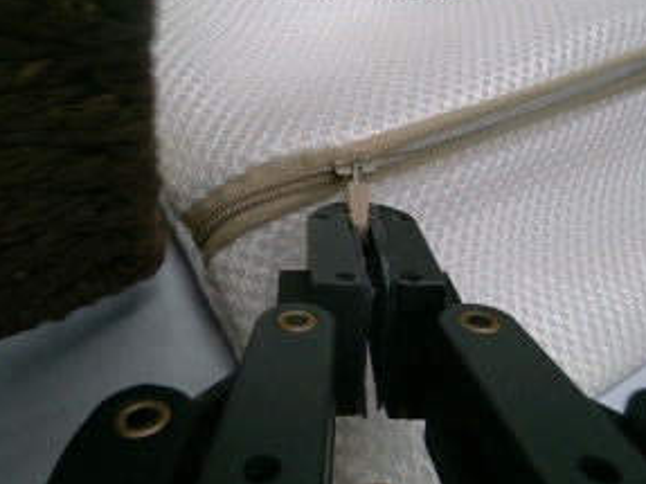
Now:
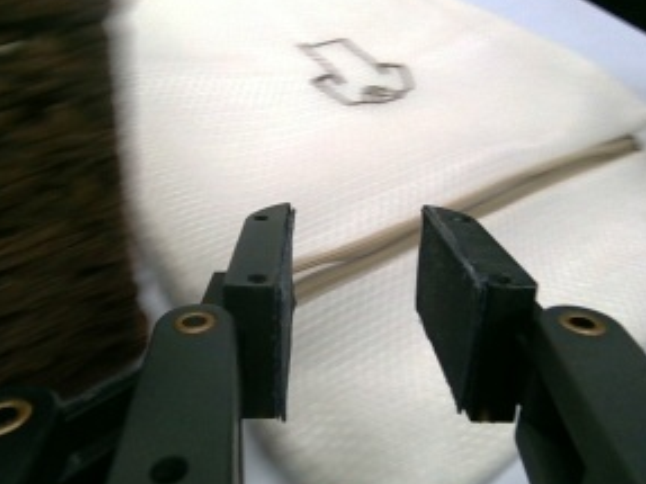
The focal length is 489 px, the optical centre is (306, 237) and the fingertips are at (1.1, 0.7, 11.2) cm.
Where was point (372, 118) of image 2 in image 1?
[443, 8]
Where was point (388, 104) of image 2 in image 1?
out of view
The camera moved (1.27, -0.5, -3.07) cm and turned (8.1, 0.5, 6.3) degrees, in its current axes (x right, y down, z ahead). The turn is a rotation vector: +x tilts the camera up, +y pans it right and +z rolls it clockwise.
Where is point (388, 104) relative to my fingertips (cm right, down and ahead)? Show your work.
Match in image 1: out of view, so can't triangulate
Estimated depth ~ 26.5 cm
Right of the camera = (x - centre x) * depth / focal length = (388 - 306) * 26.5 / 489 = 4.4 cm
Down from the camera = (y - centre y) * depth / focal length = (104 - 237) * 26.5 / 489 = -7.2 cm
From the fingertips = (right, down, depth) - fingertips = (4.4, -7.2, 26.5) - (1.1, 0.7, 11.2) = (3.3, -7.9, 15.3) cm
Would closing now pinch that exact spot? no
